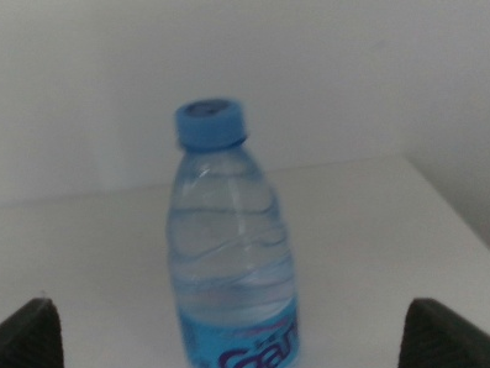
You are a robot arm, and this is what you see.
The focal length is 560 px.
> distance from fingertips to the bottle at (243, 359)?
Looks like 170 mm.
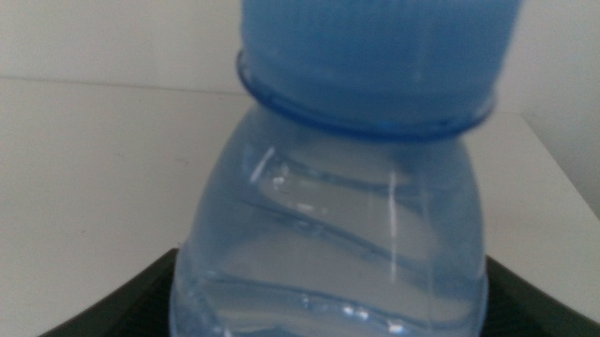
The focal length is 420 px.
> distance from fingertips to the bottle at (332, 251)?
Looks like 105 mm.
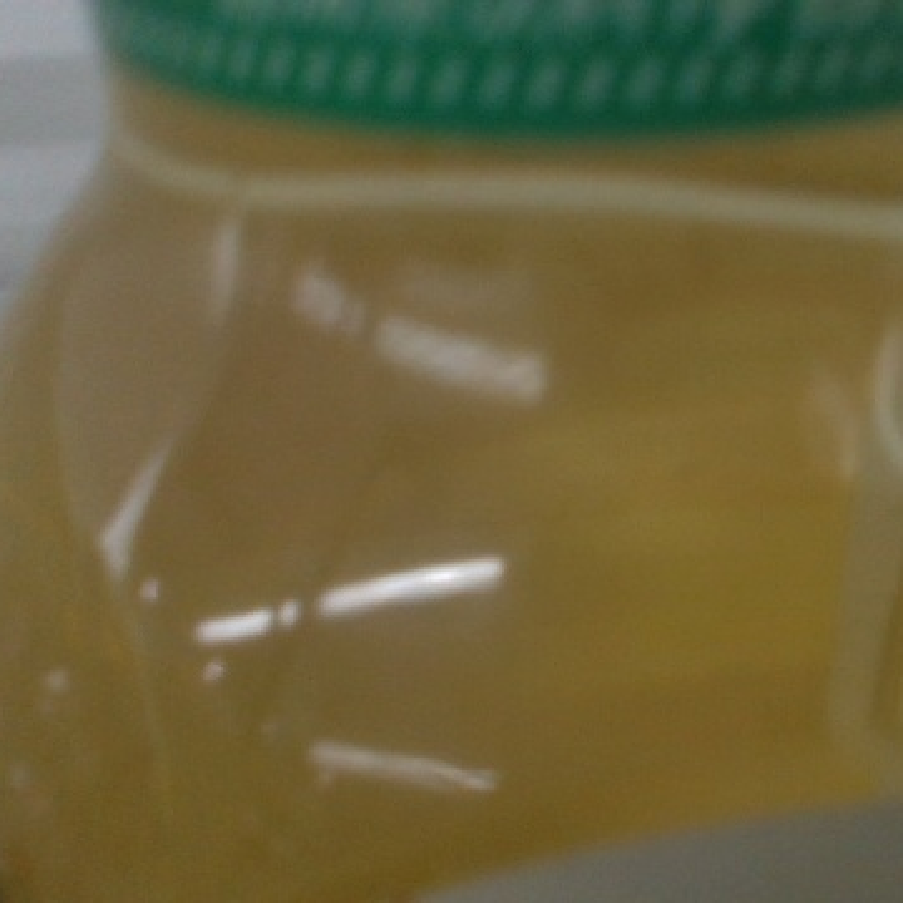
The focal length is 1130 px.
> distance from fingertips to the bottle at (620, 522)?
Looks like 132 mm.
